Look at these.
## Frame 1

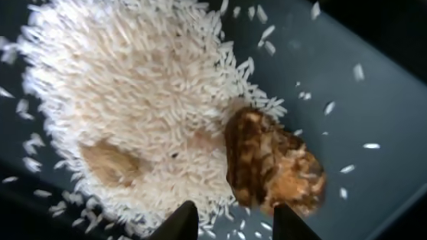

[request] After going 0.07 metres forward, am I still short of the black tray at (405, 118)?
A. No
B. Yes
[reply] A
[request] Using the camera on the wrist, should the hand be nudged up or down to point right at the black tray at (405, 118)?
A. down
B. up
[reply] B
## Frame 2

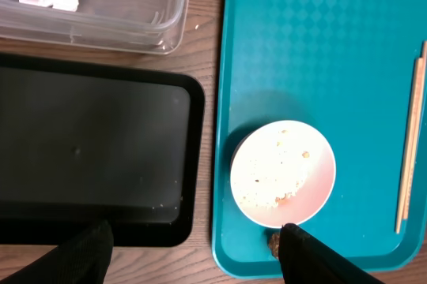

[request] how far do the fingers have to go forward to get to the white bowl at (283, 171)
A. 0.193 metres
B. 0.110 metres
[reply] A
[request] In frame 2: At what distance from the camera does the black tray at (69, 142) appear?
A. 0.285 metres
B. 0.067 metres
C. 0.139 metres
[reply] A
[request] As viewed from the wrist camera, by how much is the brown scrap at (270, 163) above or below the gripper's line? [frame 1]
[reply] Up: 0.018 metres.
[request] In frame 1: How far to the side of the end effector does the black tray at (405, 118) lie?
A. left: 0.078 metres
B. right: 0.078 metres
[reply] B
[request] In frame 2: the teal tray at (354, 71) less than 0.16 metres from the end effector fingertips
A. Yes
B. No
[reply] B
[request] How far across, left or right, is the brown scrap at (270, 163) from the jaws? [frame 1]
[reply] Right: 0.014 metres.
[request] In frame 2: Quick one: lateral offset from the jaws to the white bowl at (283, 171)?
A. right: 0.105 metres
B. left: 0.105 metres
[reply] A
